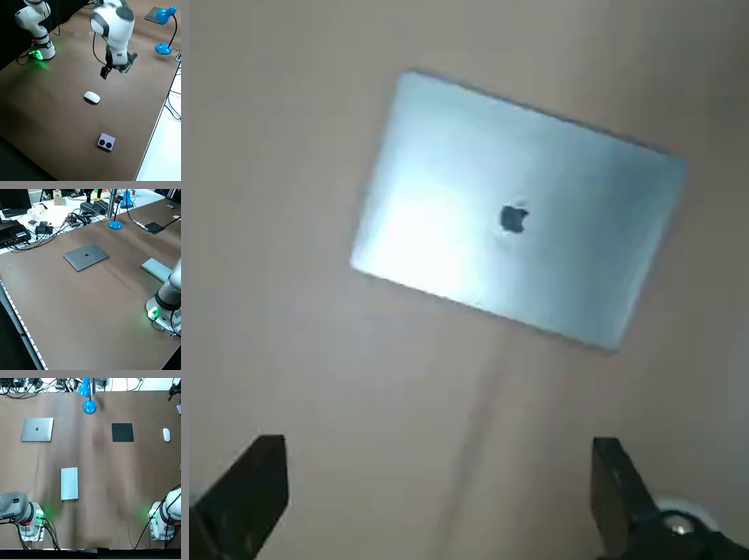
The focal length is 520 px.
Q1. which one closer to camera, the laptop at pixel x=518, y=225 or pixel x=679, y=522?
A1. Out of the laptop at pixel x=518, y=225 and pixel x=679, y=522, closest to the camera is pixel x=679, y=522.

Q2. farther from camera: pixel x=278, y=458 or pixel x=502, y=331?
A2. In this photo, of pixel x=278, y=458 and pixel x=502, y=331, the more distant one is pixel x=502, y=331.

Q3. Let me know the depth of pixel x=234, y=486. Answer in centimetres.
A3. Seen from the camera, pixel x=234, y=486 lies at a depth of 11.3 centimeters.

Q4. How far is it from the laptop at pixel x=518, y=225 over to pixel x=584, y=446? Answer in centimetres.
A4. A string stretched from the laptop at pixel x=518, y=225 to pixel x=584, y=446 would measure 26.3 centimeters.

